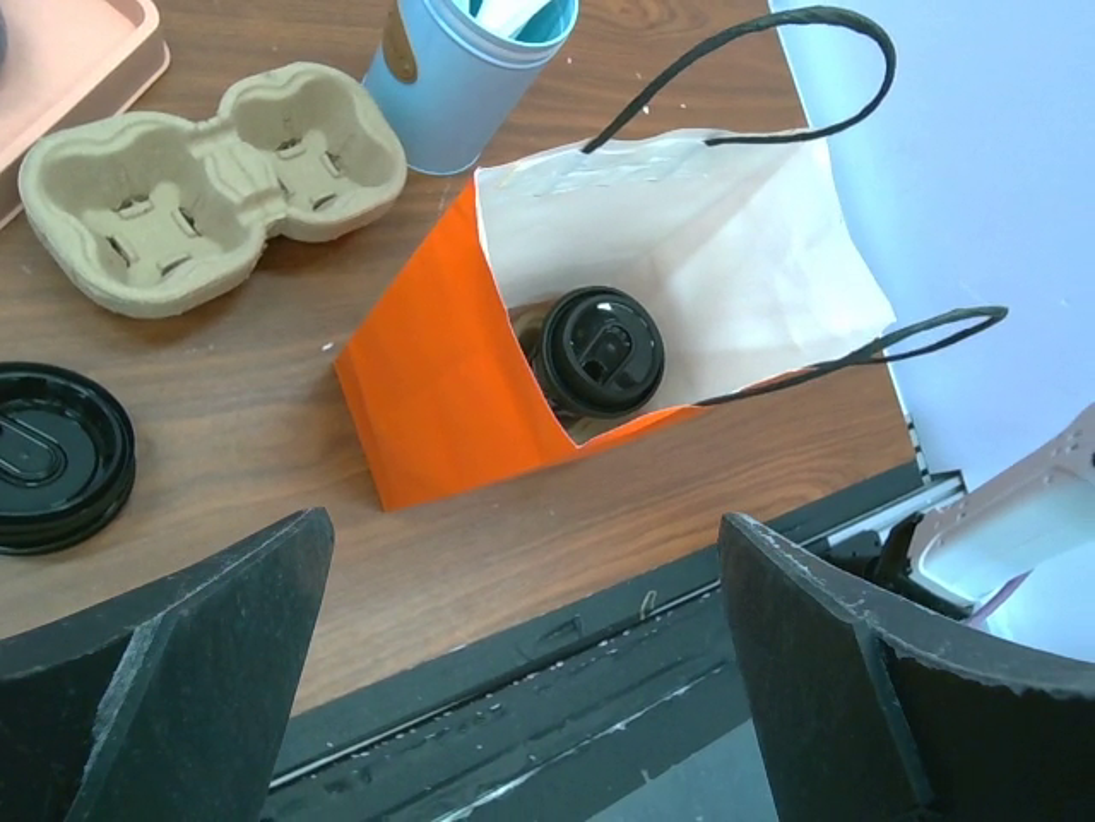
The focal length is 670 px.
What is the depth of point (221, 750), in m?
0.099
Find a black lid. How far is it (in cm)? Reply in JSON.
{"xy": [65, 432], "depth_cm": 34.8}
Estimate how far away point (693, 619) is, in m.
0.573
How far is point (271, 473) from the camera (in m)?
0.430
